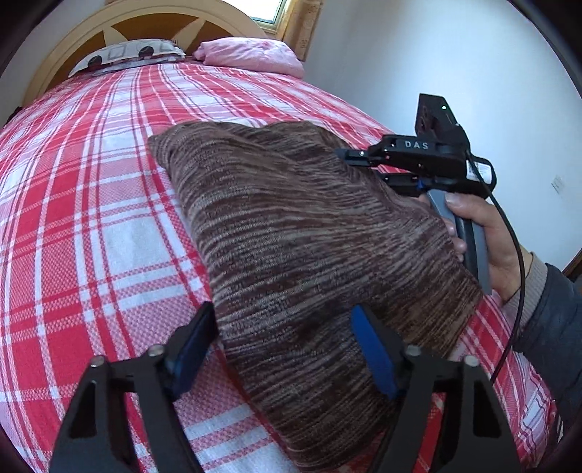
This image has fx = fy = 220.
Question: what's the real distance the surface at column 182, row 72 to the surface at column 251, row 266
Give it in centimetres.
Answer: 82.8 centimetres.

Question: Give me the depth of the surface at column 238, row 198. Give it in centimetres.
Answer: 11.9 centimetres.

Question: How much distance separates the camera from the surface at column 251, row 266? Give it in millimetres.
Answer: 105 millimetres.

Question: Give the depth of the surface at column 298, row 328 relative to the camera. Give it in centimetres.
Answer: 10.1 centimetres.

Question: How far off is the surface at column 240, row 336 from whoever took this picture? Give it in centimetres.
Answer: 9.4 centimetres.

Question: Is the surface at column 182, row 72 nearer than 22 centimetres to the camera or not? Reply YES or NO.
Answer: NO.

